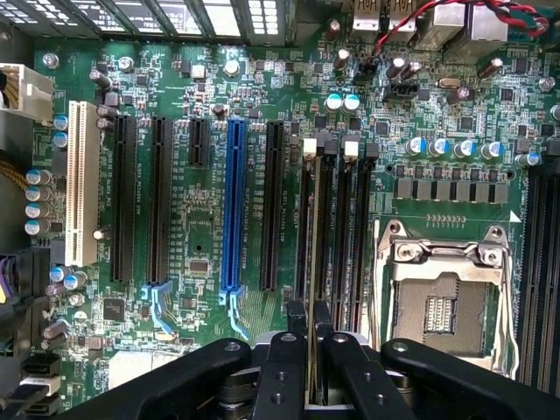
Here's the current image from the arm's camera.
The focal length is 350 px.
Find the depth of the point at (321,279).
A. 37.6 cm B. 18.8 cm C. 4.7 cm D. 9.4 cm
B
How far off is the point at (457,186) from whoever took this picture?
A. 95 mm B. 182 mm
B
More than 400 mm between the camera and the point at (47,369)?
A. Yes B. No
B
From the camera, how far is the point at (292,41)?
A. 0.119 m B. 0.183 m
B
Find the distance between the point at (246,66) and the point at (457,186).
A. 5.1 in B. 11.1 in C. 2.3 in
A
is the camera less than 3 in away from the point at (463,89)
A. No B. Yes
A
